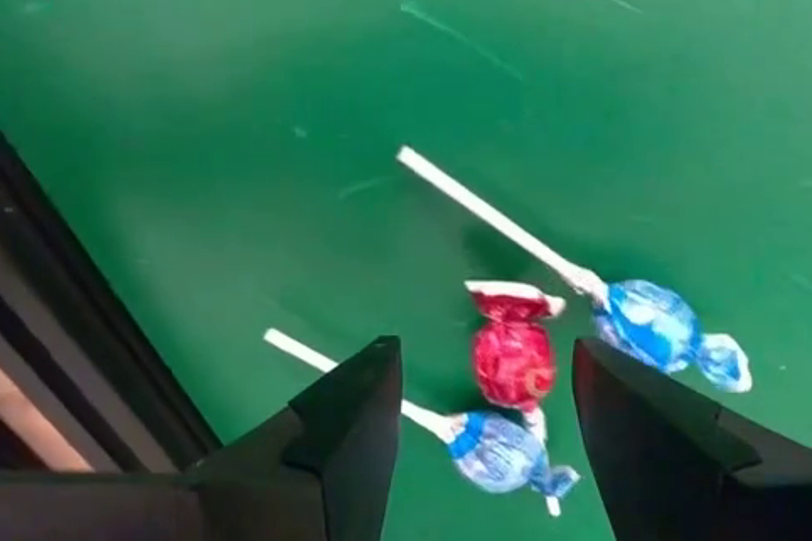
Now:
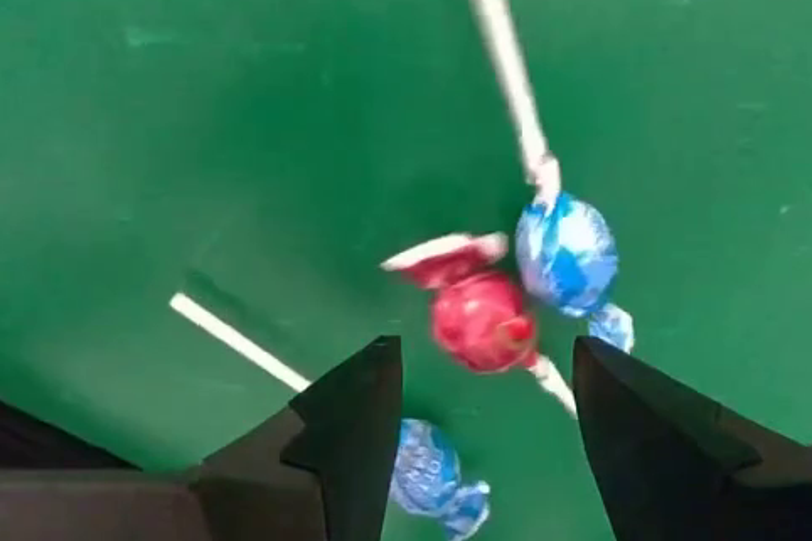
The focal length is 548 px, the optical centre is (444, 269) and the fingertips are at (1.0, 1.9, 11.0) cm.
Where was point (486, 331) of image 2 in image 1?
[517, 371]
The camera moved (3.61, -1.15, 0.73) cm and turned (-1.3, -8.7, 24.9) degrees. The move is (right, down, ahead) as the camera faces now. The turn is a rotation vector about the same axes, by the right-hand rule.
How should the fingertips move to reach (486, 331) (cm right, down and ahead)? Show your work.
Same point in image 1: (517, 371)
Lens distortion: small
Without the rotation = (517, 371) rotated by (1.3, 8.7, -24.9) degrees = (636, 302)
Parallax in x = 636 - 486 = 150 px
Pixels from centre = 636 - 444 = 192 px
Depth = (focal length * move right - pixels from centre * move ahead) / parallax = (548 * 3.61 - 192 * 0.73) / 150 = (1978.28 - 140.16) / 150 = 1838.12 / 150 = 12.3 cm
Right of the camera = (x - centre x) * depth / focal length = (486 - 444) * 12.3 / 548 = 0.9 cm
Down from the camera = (y - centre y) * depth / focal length = (331 - 269) * 12.3 / 548 = 1.4 cm
From the fingertips = (right, down, depth) - fingertips = (0.9, 1.4, 12.3) - (1.0, 1.9, 11.0) = (-0.1, -0.5, 1.3) cm
If I closed now, would that point be between the fingertips? maybe
